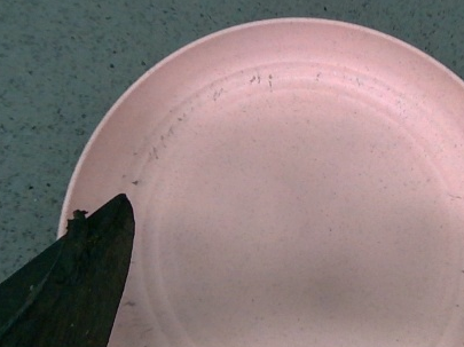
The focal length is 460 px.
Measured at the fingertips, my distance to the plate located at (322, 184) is 14.1 centimeters.
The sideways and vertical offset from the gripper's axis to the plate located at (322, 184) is 1.4 centimeters to the right and 8.0 centimeters down.
